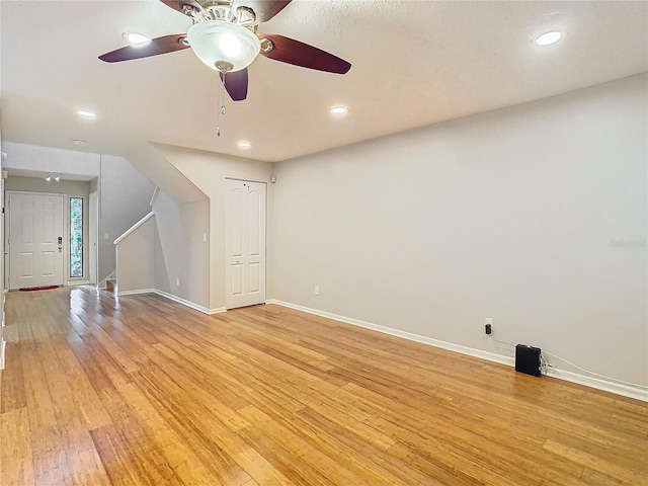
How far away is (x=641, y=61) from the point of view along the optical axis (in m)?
2.38

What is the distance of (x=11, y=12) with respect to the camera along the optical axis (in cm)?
182

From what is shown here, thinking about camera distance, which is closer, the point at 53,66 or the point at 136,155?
the point at 53,66

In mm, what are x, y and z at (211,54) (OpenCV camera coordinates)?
(-522, -873, 1560)

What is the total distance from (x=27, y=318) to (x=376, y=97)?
5.70 metres

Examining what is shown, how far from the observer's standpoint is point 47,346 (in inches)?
147

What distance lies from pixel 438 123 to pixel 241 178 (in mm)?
3207

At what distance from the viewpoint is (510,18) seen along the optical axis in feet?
6.18

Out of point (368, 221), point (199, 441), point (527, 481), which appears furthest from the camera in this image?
point (368, 221)

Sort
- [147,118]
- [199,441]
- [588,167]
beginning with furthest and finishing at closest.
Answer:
1. [147,118]
2. [588,167]
3. [199,441]

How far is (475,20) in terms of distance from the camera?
1902 millimetres

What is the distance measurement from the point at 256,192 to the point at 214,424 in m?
4.14

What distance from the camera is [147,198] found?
27.1 ft

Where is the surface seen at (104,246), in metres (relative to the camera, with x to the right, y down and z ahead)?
(-4.97, 0.08, 7.64)

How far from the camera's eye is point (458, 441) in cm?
208

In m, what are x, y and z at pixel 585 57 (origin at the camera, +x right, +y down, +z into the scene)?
(1.79, -1.27, 2.31)

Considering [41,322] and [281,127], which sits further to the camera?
[41,322]

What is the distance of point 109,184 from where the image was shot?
7617 millimetres

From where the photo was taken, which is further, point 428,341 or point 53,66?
point 428,341

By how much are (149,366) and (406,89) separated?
136 inches

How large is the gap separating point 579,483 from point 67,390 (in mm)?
3544

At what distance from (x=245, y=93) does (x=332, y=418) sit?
2.30 meters

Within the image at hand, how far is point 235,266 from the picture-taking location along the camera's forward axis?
555cm
